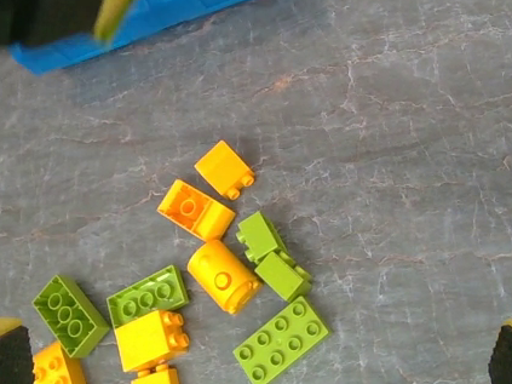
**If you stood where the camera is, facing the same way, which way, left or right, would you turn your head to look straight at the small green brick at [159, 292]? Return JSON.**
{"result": "left"}

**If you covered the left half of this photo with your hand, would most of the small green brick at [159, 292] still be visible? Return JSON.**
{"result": "no"}

